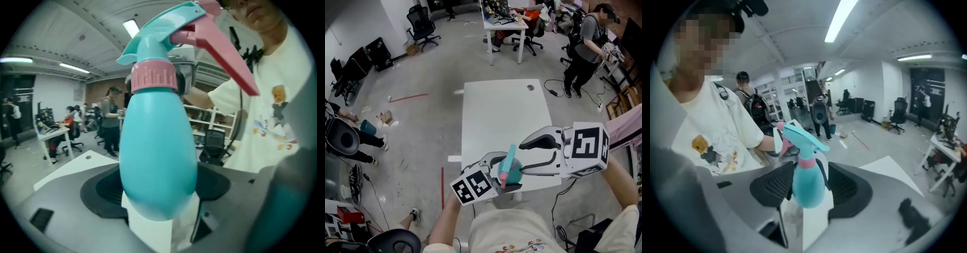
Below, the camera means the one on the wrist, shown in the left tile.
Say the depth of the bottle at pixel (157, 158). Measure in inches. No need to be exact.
The bottle at pixel (157, 158) sits about 2 inches away.
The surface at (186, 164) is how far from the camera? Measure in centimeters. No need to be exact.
Maybe 7 centimeters.
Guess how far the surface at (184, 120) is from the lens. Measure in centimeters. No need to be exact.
About 7 centimeters from the camera.
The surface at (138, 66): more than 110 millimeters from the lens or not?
No
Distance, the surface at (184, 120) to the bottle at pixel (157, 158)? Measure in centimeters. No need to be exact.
Straight line: 4 centimeters.
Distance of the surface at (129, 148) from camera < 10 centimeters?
Yes
